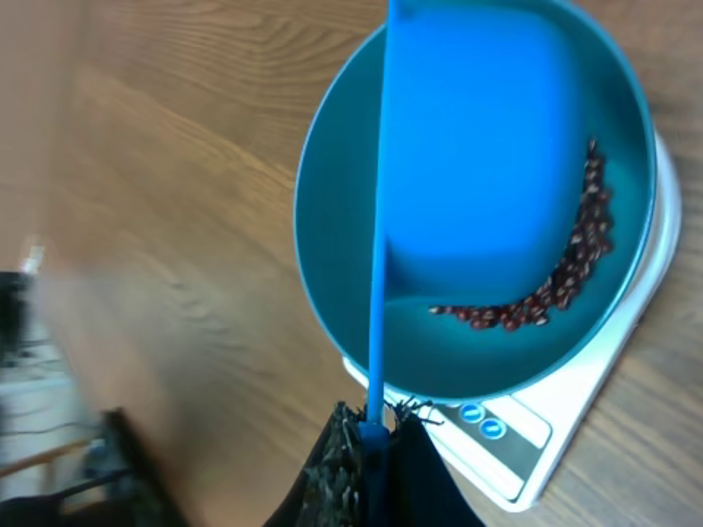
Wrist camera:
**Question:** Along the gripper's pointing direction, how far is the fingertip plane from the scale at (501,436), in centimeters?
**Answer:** Roughly 12 centimeters ahead of the tips.

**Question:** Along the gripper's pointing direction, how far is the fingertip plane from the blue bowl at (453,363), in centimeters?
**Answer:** Roughly 11 centimeters ahead of the tips.

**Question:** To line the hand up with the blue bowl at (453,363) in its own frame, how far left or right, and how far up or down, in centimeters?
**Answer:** Aligning the claw with the blue bowl at (453,363) in gripper coordinates takes 3 centimeters to the right and 6 centimeters down.

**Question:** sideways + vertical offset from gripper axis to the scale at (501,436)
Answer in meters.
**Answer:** The sideways and vertical offset from the gripper's axis to the scale at (501,436) is 0.06 meters to the right and 0.12 meters down.

